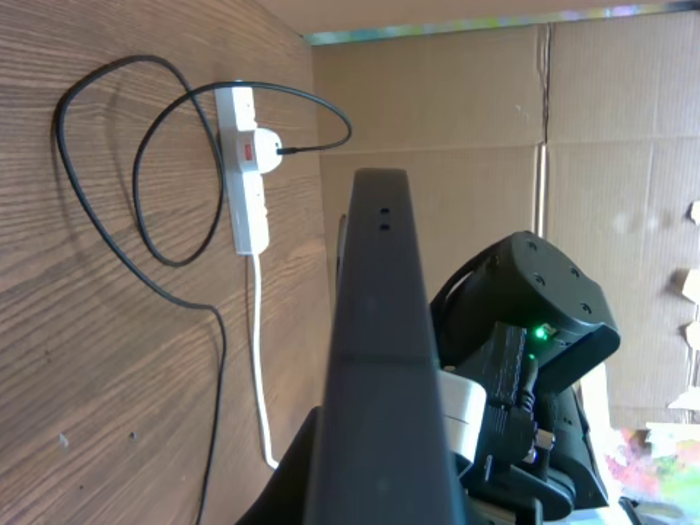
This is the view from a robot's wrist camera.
From where this photo was taken, how far away is the surface at (x=21, y=430)? Roughly is fine. Tell me briefly. Answer: Estimated at 29 centimetres.
distance from the surface at (x=391, y=127) to the surface at (x=620, y=358)? Roughly is fine. Tell me briefly. Answer: The distance is about 67 centimetres.
What's the camera depth reading for the surface at (x=659, y=493)? Roughly is fine. Tell me briefly. Answer: About 103 centimetres from the camera.
distance camera the surface at (x=458, y=101)
Roughly is fine. Tell me briefly. Answer: Its depth is about 92 centimetres.
How far off is the surface at (x=620, y=358) from whoever took this picture? Roughly is fine. Tell me briefly. Answer: Somewhere near 98 centimetres.
How far away from the viewer does the surface at (x=83, y=166) sit? Roughly is fine. Tell me briefly. Answer: About 34 centimetres.
